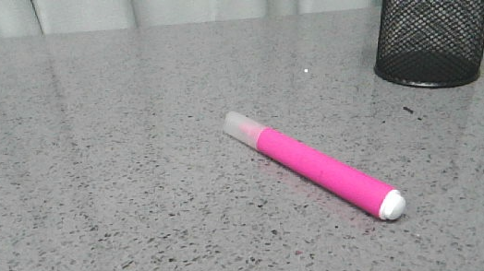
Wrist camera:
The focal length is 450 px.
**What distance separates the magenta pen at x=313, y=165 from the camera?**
24.0 centimeters

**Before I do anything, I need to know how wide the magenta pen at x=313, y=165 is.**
1.6 centimeters

